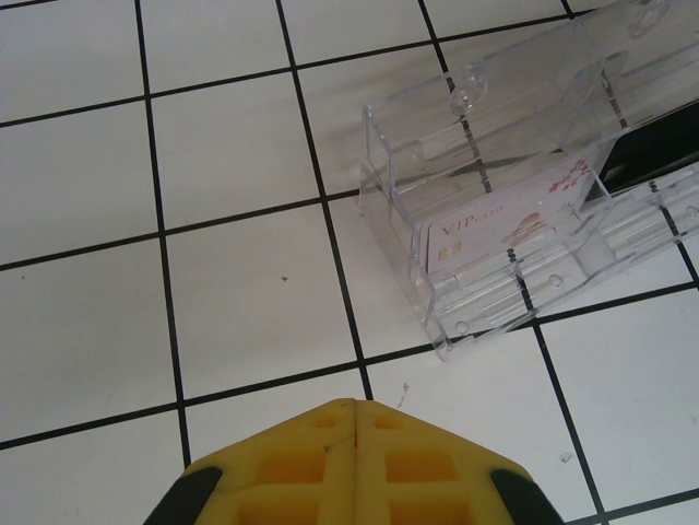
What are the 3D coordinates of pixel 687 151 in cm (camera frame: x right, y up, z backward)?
(16.3, 5.4, -20.5)

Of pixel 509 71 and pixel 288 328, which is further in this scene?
pixel 509 71

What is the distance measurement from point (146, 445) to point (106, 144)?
0.19m

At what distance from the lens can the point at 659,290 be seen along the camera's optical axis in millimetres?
245

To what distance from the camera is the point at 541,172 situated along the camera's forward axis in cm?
18.4

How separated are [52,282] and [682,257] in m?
0.37

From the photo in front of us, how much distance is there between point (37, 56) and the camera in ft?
0.98

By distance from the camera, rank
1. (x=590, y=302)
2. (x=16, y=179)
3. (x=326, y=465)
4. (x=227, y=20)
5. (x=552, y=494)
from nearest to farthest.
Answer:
(x=326, y=465) < (x=552, y=494) < (x=590, y=302) < (x=16, y=179) < (x=227, y=20)

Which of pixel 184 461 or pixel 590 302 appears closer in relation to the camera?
pixel 184 461

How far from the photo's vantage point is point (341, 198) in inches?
10.38

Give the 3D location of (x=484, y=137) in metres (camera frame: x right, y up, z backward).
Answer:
(0.087, 0.081, -0.275)

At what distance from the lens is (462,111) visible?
0.28 meters

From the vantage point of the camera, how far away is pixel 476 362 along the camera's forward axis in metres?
0.23

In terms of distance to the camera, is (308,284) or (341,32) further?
(341,32)

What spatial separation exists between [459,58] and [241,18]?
15.6 cm

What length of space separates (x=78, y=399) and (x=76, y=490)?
4.5 centimetres

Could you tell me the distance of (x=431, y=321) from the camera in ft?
0.79

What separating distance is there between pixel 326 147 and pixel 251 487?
0.782ft

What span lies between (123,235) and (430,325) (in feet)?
0.62

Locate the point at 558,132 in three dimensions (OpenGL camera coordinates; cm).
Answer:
(13.5, 8.4, -27.5)

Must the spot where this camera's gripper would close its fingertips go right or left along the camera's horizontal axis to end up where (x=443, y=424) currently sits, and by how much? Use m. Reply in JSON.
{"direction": "right", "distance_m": 0.049}

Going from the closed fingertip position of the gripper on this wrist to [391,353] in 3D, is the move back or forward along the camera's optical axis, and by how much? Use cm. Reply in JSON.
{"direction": "forward", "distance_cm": 14.3}

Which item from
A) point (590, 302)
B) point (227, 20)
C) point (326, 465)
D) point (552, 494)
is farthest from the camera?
point (227, 20)

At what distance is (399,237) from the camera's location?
0.26 metres

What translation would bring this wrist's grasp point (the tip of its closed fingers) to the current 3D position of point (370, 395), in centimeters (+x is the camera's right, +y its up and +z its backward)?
(1.1, -3.5, -13.7)

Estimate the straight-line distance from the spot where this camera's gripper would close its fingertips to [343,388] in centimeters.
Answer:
14.2

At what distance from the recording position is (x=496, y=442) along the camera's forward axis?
22.3 centimetres
